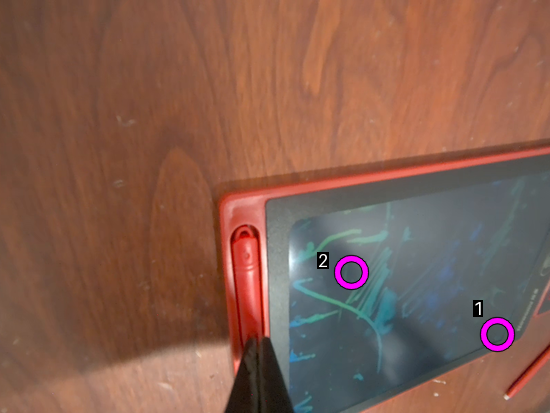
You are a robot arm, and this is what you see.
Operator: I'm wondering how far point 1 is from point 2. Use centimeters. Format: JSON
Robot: {"estimate_cm": 15.1}
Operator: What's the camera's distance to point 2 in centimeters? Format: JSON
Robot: {"estimate_cm": 10.0}
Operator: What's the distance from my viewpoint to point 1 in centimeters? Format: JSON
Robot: {"estimate_cm": 16.9}
